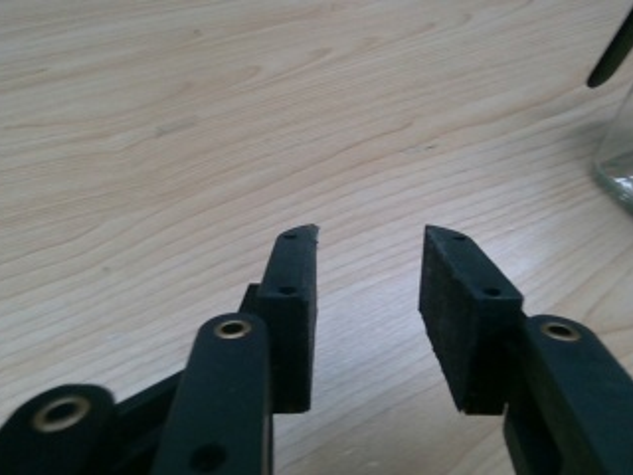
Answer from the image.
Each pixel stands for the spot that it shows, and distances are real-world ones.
Query: The spot at (281, 313) to the spot at (503, 289), how far?
Result: 4.0 cm
Query: Need depth of the spot at (497, 295) from the camera.
Result: 7.3 cm
Query: Depth estimate for the spot at (495, 361), please.
Result: 7.5 cm
Query: Work out how far the spot at (281, 313) is from the camera's viewpoint.
Result: 7.7 cm
Query: How far does the spot at (562, 363) lie from the point of view of this shot?
Result: 6.1 cm
Query: Range to the spot at (159, 410)?
Result: 6.5 cm
Query: what depth is the spot at (184, 384) at
Result: 5.7 cm
Query: Distance of the spot at (184, 384) relative to the spot at (495, 361)?
Result: 5.3 cm
